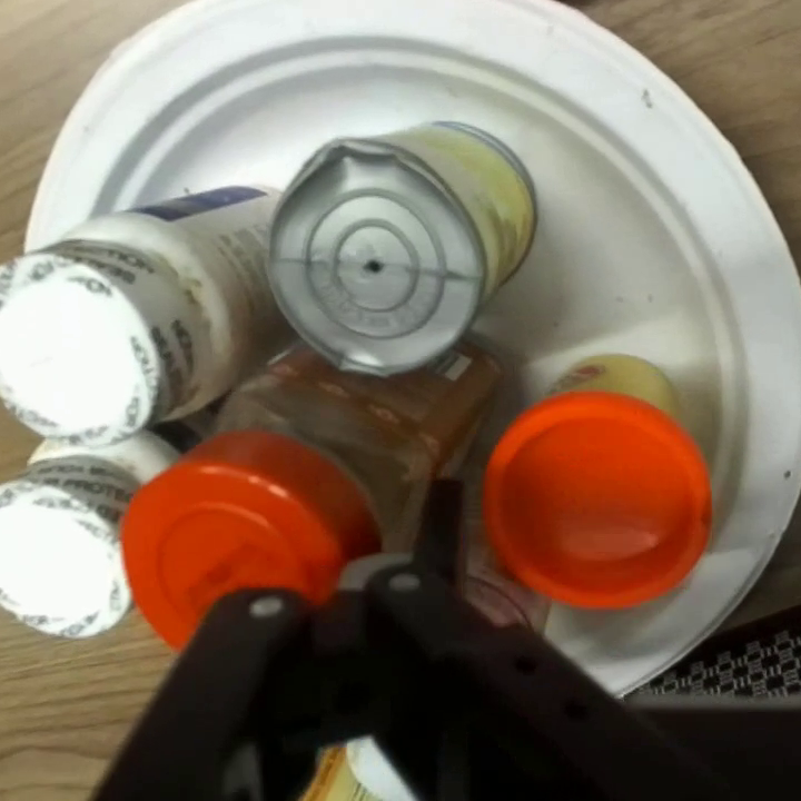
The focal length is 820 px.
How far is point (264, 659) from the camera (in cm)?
10.0
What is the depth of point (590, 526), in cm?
17.3
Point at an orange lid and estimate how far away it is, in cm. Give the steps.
Position in the image: (594, 480)
Edges: (484, 500), (710, 500)
Span in the image = 710 - 484 = 226 px
Physical span ≈ 4.7 cm
Depth = focal length · physical span / span in the image = 820 · 4.7 / 226 = 17.1 cm
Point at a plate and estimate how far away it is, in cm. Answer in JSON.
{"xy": [659, 279], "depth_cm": 20.8}
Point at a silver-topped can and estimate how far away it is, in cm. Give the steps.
Position in the image: (406, 213)
Edges: (308, 162), (480, 306)
Span in the image = √((480 - 308)² + (306 - 162)²) = 224 px
Physical span ≈ 4.2 cm
Depth = focal length · physical span / span in the image = 820 · 4.2 / 224 = 15.4 cm
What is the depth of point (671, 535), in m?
0.169
